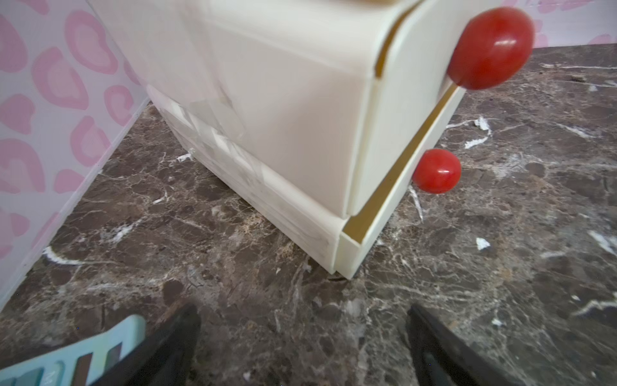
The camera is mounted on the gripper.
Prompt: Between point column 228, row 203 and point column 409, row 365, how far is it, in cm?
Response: 17.4

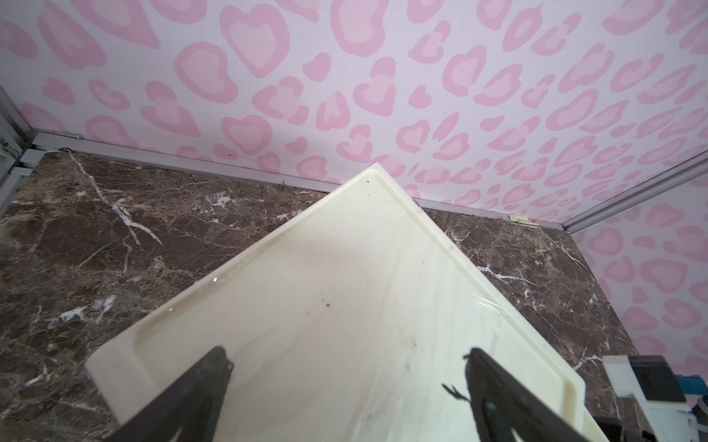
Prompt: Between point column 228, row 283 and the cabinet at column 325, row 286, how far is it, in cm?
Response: 4.7

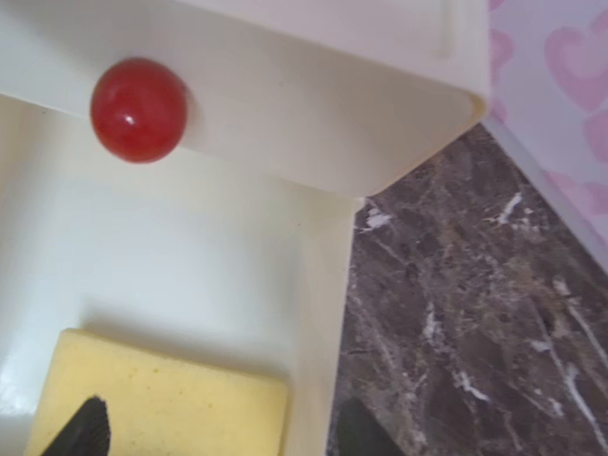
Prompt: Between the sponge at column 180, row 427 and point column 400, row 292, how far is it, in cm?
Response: 20.8

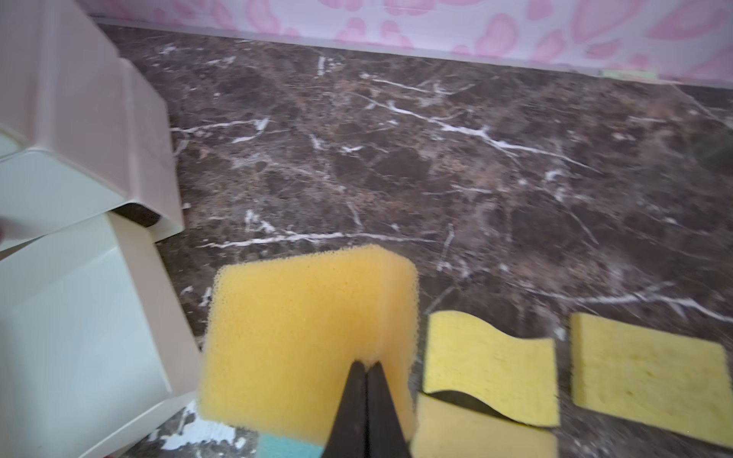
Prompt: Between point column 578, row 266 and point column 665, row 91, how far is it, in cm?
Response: 29.3

